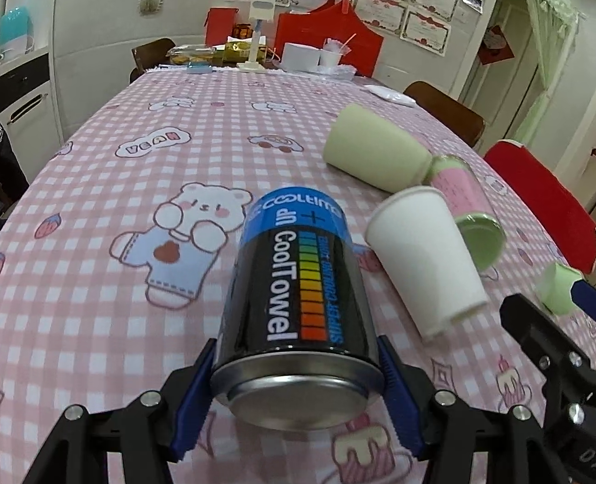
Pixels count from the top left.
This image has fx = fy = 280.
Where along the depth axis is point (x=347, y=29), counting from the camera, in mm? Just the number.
857

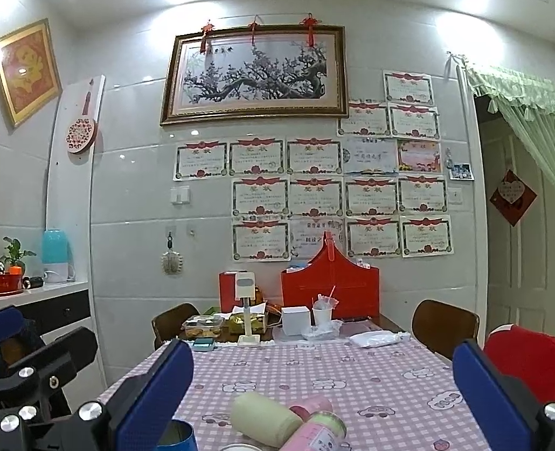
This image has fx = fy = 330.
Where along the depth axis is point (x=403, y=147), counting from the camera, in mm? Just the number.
1583

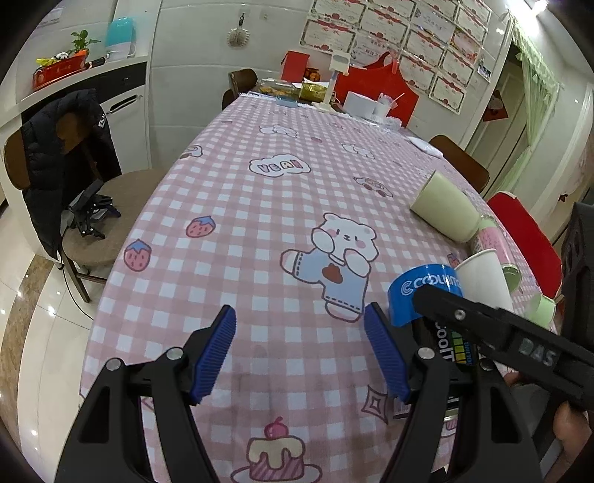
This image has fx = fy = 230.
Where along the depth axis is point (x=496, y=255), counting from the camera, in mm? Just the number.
189

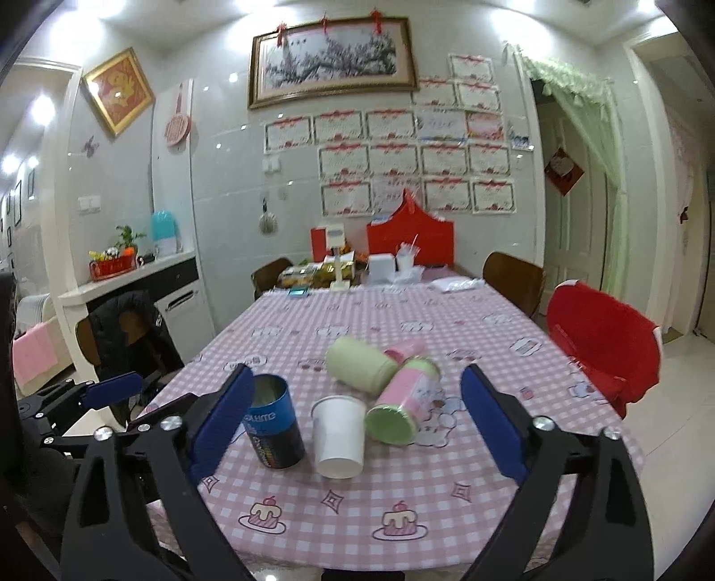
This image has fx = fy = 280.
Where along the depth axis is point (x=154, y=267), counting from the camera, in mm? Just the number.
1154

